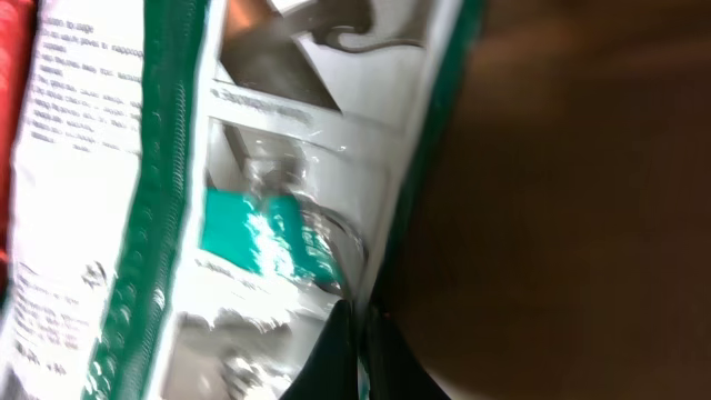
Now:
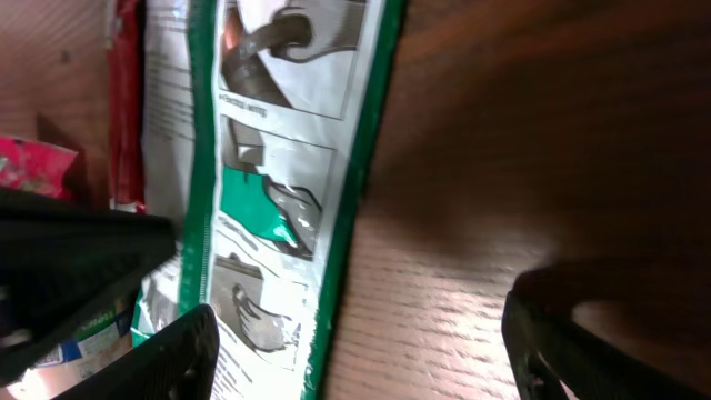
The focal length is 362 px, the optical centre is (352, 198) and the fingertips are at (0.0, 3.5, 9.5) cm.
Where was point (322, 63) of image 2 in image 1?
[383, 58]
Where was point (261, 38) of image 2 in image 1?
[298, 18]
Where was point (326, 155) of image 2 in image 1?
[377, 179]
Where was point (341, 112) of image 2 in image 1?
[403, 124]
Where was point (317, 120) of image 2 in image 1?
[371, 132]
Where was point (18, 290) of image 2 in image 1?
out of view
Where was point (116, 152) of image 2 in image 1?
out of view
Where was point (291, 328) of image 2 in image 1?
out of view
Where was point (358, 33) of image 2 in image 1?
[423, 29]
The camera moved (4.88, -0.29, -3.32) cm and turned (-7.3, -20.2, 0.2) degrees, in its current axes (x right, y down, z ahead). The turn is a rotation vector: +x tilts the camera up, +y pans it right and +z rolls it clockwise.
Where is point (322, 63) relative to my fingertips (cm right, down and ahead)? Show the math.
In image 1: (383, 58)
Lens distortion: small
Corrected for the turn = (383, 58) rotated by (7.3, 20.2, -0.2) degrees = (528, -17)
Parallax in x = 528 - 322 = 206 px
Pixels from centre = 528 - 352 = 176 px
Depth = (focal length · move right - pixels from centre · move ahead) / parallax = (362 · 4.88 - 176 · (-3.32)) / 206 = (1766.56 - (-584.32)) / 206 = 2350.88 / 206 = 11.4 cm
Right of the camera = (x - centre x) · depth / focal length = (322 - 352) · 11.4 / 362 = -0.9 cm
Down from the camera = (y - centre y) · depth / focal length = (63 - 198) · 11.4 / 362 = -4.3 cm
From the fingertips = (right, down, depth) - fingertips = (-0.9, -4.3, 11.4) - (0.0, 3.5, 9.5) = (-0.9, -7.8, 1.9) cm
Is that point where the fingertips would close? no
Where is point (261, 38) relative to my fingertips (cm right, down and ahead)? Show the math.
In image 1: (298, 18)
Lens distortion: small
Corrected for the turn = (298, 18) rotated by (7.3, 20.2, -0.2) degrees = (427, -46)
Parallax in x = 427 - 261 = 166 px
Pixels from centre = 427 - 352 = 75 px
Depth = (focal length · move right - pixels from centre · move ahead) / parallax = (362 · 4.88 - 75 · (-3.32)) / 166 = (1766.56 - (-249)) / 166 = 2015.56 / 166 = 12.1 cm
Right of the camera = (x - centre x) · depth / focal length = (261 - 352) · 12.1 / 362 = -3.0 cm
Down from the camera = (y - centre y) · depth / focal length = (38 - 198) · 12.1 / 362 = -5.3 cm
From the fingertips = (right, down, depth) - fingertips = (-3.0, -5.3, 12.1) - (0.0, 3.5, 9.5) = (-3.0, -8.8, 2.6) cm
Is that point where the fingertips would close? no
